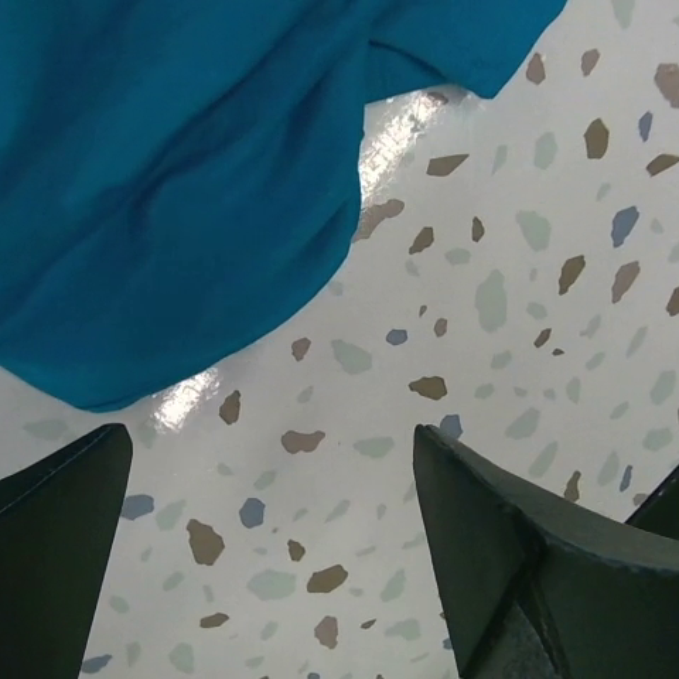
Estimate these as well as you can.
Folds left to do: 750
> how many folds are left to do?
There are 750 folds left to do.
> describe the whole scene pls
A rumpled teal garment or cloth covers the upper left of a glossy white surface patterned with brown, blue and pale green chips. Two dark gripper fingers come in from the lower left and lower right. Bright light reflections show on the surface near the fabric's edge.
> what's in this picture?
A piece of teal fabric lies on a speckled, terrazzo-look surface, with dark gripper fingers at the lower edges.
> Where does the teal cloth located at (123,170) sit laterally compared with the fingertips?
left: 51 millimeters
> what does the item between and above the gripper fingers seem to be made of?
Soft woven or knit fabric
